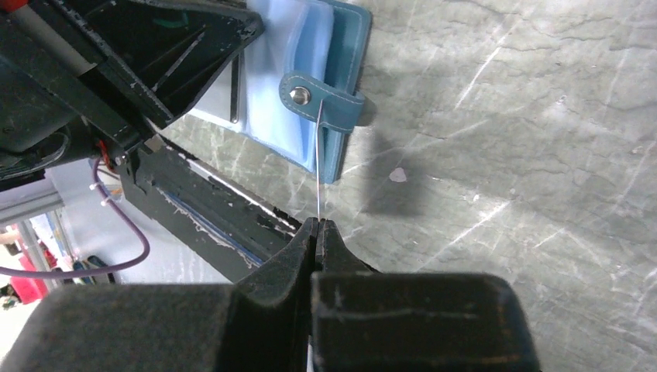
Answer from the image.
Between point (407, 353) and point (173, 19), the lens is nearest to point (407, 353).
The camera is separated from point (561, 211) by 148 mm.
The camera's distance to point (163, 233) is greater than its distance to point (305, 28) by 244 mm.
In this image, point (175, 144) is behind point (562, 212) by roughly 182 mm.
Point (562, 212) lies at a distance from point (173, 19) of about 202 mm.
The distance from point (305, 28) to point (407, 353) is 174 mm.
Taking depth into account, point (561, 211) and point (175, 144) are 319 mm apart.
